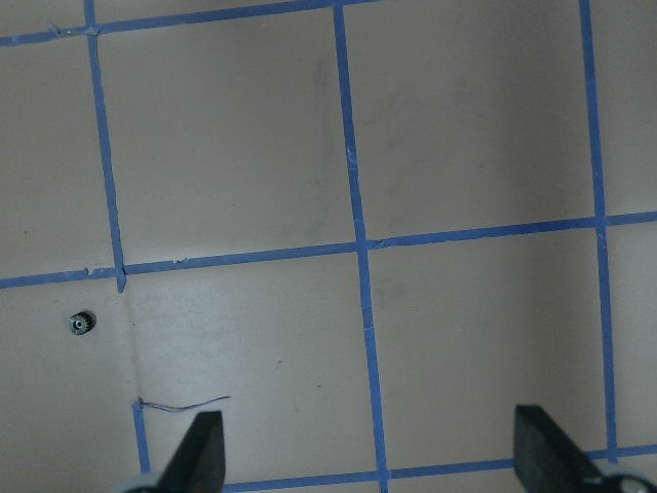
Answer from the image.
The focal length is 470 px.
Need depth of the point at (368, 118) from the camera. Use centimeters. Answer: 46.6 centimetres.
Need depth of the point at (604, 255) from the camera. Use centimeters. Answer: 47.2 centimetres.
Need depth of the point at (358, 456) from the camera. Use centimeters. Answer: 49.2 centimetres.
Need depth of the point at (187, 150) from the camera. Use centimeters. Answer: 47.1 centimetres.
Need depth of the point at (262, 26) from the camera. Use centimeters. Answer: 46.1 centimetres.
Need depth of the point at (45, 435) from the camera. Use centimeters. Answer: 49.5 centimetres.
What distance is the point at (558, 194) from the camera at? Use centimeters. Answer: 46.9 centimetres.
How distant is the point at (358, 456) from the point at (558, 194)? Use centimeters. Answer: 33.4 centimetres.
